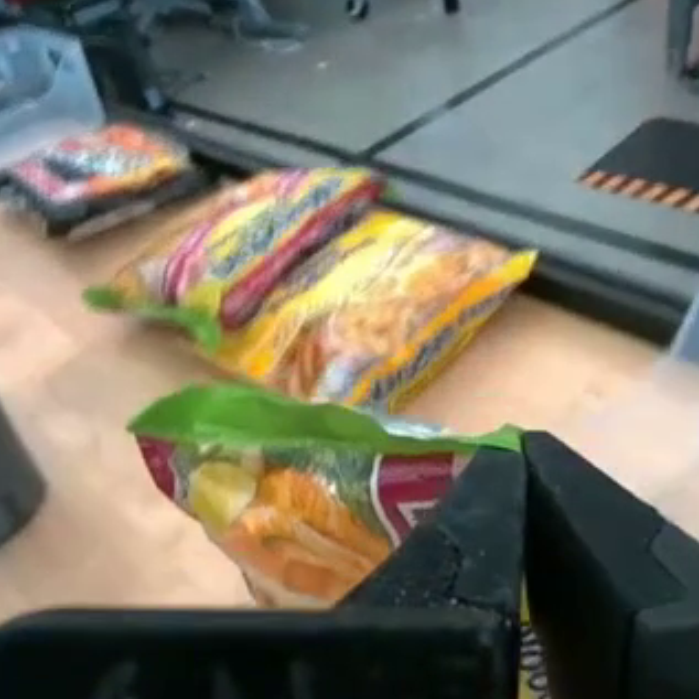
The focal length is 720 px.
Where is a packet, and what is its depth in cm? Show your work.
Position in the image: (115, 170)
Edges: (16, 210), (181, 147)
Size in the image = sqrt((181 - 16)^2 + (210 - 147)^2) = 177 px
True size ≈ 11.9 cm
Depth = focal length * true size / size in the image = 720 * 11.9 / 177 = 48.4 cm
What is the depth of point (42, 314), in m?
0.42
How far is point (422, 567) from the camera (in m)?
0.06
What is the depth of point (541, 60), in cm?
287.2
